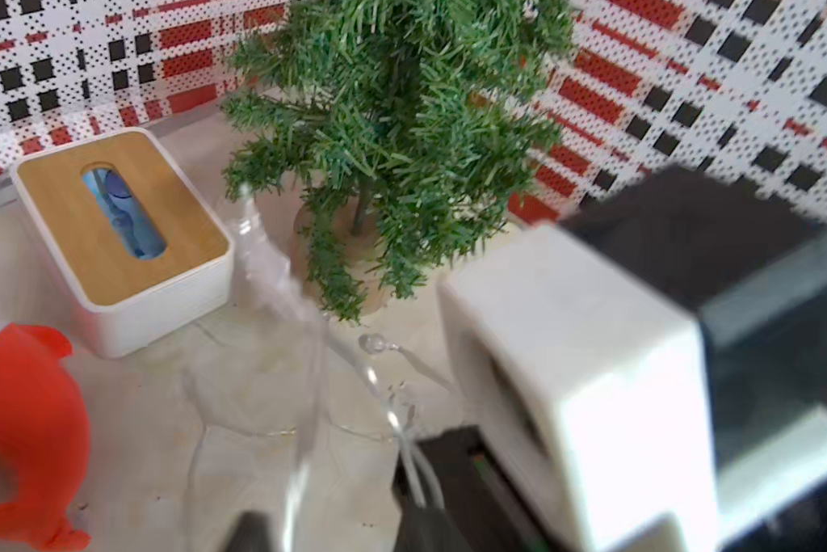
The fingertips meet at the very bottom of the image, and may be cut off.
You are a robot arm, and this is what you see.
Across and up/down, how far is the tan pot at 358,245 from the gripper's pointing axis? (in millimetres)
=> 18 millimetres right, 122 millimetres down.
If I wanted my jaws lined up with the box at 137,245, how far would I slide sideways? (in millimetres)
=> 158 millimetres left.
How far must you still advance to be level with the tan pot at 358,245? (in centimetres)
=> 32.9 centimetres.
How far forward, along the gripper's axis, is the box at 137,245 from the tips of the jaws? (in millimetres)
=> 320 millimetres.
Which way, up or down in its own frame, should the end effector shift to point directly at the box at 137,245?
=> Down.
